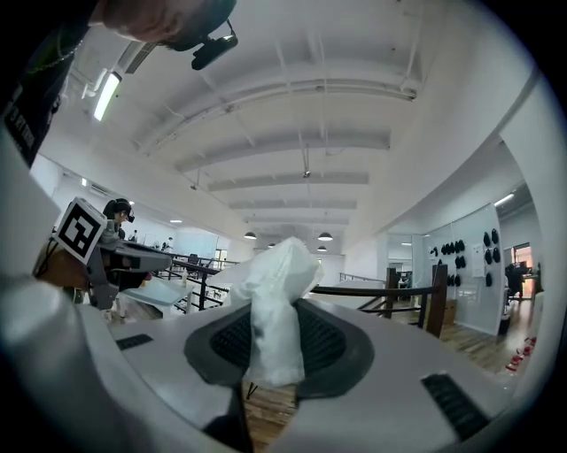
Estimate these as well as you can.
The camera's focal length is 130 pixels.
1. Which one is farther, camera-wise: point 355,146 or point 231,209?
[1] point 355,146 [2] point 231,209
[2]
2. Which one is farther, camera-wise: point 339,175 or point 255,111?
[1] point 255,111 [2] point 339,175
[2]
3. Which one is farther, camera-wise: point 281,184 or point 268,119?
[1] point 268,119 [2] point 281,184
[2]
